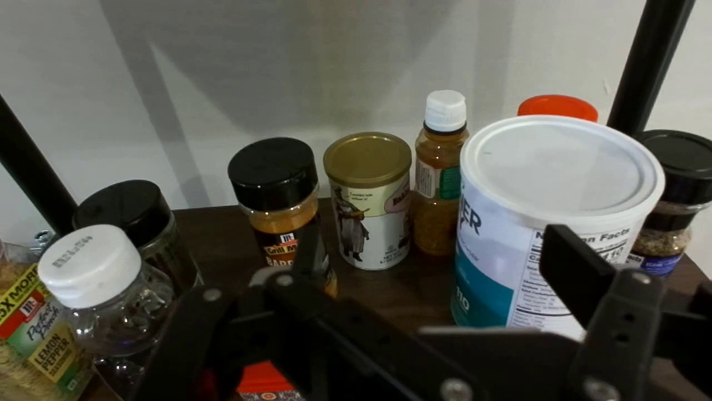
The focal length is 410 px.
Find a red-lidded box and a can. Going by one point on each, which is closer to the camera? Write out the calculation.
Red-lidded box: pixel (267, 379), depth ≈ 21.0 cm
Can: pixel (369, 206), depth ≈ 31.3 cm
Depths: 21.0 < 31.3
Closer: red-lidded box
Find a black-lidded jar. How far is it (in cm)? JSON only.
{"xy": [675, 194], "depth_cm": 23.5}
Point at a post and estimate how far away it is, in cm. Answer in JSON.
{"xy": [648, 62], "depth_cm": 31.7}
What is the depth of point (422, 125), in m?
0.521
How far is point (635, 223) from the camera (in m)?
0.200
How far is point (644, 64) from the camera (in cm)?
32.1
